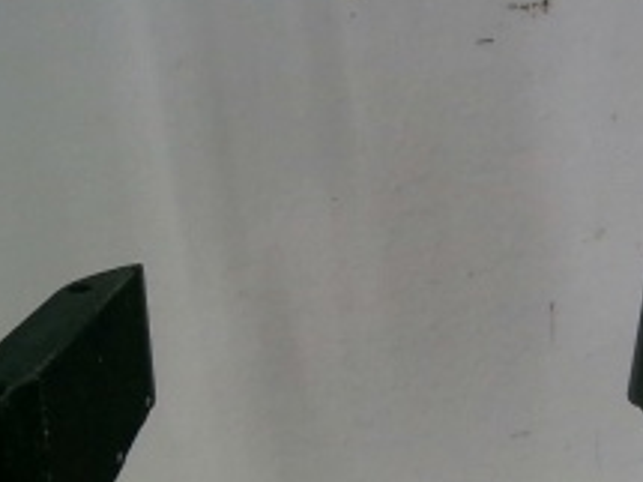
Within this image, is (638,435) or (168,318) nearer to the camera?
(168,318)

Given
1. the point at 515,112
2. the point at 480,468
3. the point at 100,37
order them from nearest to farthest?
1. the point at 100,37
2. the point at 515,112
3. the point at 480,468

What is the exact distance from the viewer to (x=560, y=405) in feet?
0.697

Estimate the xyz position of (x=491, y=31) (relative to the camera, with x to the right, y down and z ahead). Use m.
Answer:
(0.049, -0.060, 0.187)

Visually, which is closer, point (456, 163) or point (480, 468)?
point (456, 163)

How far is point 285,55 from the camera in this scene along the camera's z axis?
18.0cm

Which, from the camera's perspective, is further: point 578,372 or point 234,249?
point 578,372

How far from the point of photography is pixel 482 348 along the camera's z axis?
205mm

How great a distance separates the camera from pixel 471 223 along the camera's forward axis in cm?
19.6

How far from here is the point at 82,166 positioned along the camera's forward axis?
17.7 cm

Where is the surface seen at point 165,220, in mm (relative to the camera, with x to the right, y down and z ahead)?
(-43, -6, 183)

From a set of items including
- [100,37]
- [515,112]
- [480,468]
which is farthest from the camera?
[480,468]

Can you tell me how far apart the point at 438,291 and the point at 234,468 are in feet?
0.273

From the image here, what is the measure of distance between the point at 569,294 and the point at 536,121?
0.056 meters

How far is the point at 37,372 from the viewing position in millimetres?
68

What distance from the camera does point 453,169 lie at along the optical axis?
0.192 metres

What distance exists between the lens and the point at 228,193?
0.604 feet

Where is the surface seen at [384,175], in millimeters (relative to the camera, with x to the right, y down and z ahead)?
(18, -19, 190)

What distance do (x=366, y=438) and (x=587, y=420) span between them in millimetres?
76

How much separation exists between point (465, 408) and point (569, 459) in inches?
1.75

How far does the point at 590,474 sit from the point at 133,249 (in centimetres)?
16.9

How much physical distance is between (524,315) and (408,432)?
0.053 meters

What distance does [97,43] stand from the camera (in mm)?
172
